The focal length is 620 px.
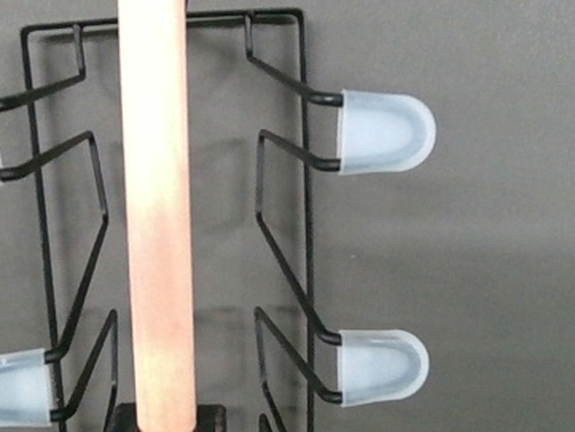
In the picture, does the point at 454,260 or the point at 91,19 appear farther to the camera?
the point at 454,260

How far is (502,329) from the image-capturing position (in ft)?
1.113

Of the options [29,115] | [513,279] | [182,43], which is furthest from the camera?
[513,279]

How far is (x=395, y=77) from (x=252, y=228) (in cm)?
10.3

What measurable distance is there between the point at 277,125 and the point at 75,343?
0.513 feet

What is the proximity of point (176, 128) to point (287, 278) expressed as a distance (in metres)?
0.194

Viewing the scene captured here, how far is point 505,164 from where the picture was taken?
0.329 metres

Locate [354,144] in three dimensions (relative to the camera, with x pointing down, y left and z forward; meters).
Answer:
(-0.017, -0.015, 0.149)

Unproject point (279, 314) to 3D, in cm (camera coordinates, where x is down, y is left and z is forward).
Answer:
(5.2, 0.5, 32.6)

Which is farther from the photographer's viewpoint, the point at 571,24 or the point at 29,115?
the point at 571,24

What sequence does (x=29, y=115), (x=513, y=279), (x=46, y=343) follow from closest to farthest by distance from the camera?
(x=29, y=115) → (x=46, y=343) → (x=513, y=279)

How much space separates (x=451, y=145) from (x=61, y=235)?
0.668ft

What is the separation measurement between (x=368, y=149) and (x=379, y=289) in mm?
188

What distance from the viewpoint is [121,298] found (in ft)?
1.038

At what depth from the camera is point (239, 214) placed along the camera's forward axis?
0.315 m

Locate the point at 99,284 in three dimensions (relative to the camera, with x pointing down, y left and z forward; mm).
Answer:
(36, 99, 314)

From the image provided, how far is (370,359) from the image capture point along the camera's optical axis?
0.532 feet

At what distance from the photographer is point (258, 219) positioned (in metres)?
0.313

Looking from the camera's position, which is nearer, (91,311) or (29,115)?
(29,115)

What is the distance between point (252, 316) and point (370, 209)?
0.082 m

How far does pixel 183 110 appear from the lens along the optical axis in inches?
5.05

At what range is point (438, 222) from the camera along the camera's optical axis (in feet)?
1.076

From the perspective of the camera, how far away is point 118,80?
29.8 cm
